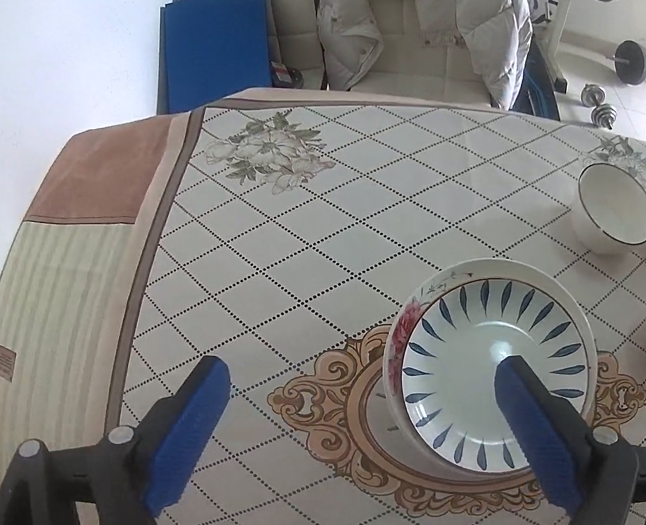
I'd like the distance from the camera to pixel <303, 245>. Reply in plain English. The range from the camera to pixel <303, 245> is 413 millimetres.
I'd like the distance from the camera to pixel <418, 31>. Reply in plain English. The range from the camera to pixel <418, 31> is 829 millimetres.
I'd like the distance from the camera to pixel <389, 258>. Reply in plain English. The range from the camera to pixel <389, 258> is 390 millimetres.
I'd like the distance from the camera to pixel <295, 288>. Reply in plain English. The range from the camera to pixel <295, 288> is 392 millimetres.
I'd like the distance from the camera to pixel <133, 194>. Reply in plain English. The range from the camera to pixel <133, 194> is 494 millimetres.
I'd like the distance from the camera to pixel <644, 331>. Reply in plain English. The range from the camera to pixel <644, 331> is 298 millimetres.
